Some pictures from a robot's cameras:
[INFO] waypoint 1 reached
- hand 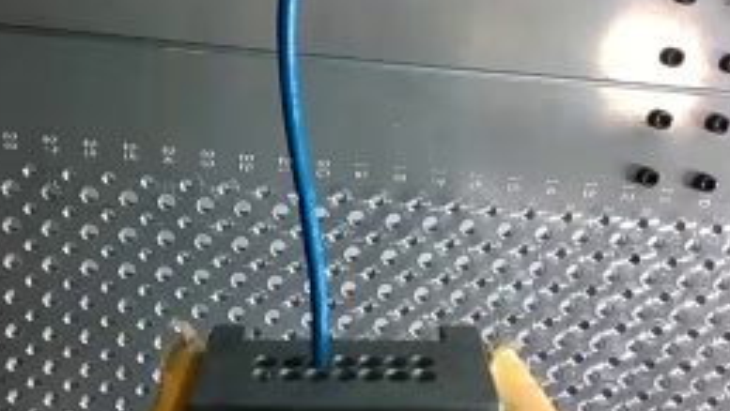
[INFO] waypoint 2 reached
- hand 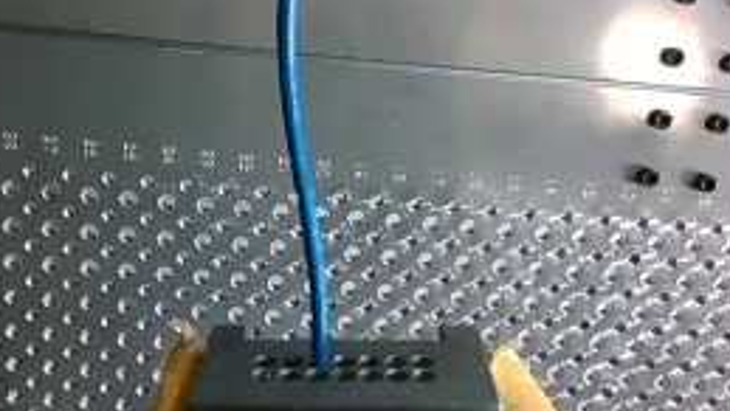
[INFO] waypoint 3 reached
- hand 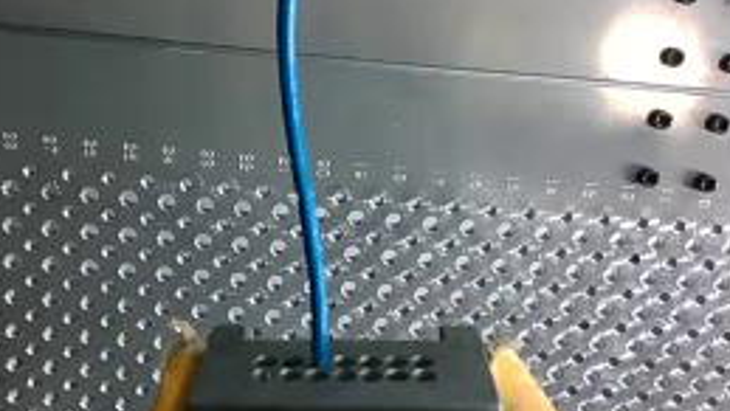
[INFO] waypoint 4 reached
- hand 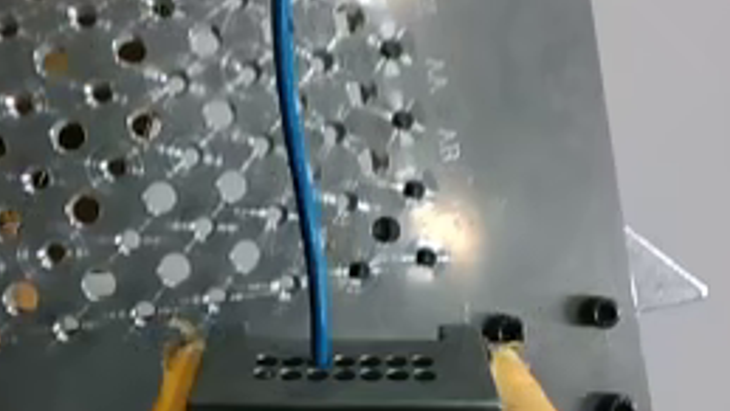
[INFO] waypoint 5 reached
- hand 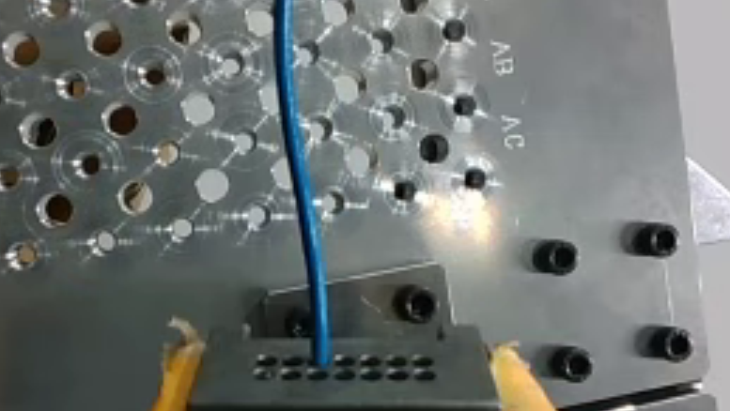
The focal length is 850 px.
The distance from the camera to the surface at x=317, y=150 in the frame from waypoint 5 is 22.5 centimeters.
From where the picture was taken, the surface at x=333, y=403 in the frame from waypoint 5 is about 10.6 centimeters away.
